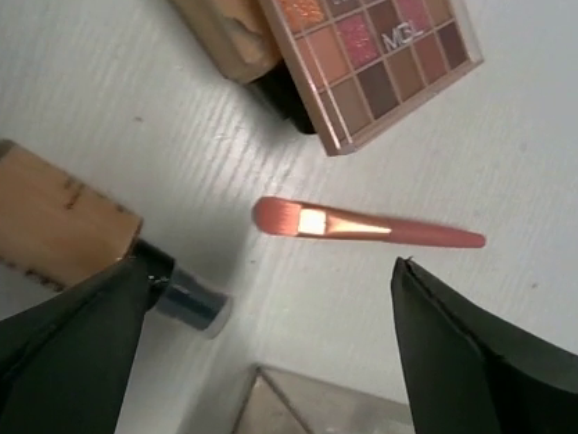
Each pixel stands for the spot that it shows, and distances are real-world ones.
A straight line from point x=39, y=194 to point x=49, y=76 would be 5.2 cm long.
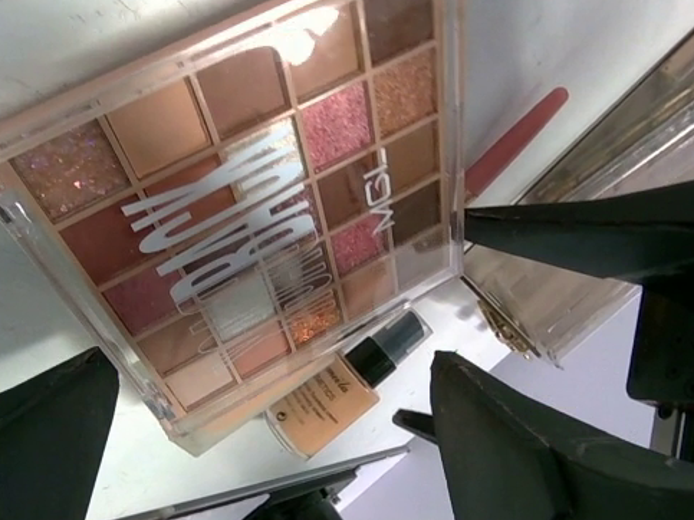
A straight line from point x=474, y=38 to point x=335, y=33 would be 7.1 cm long.
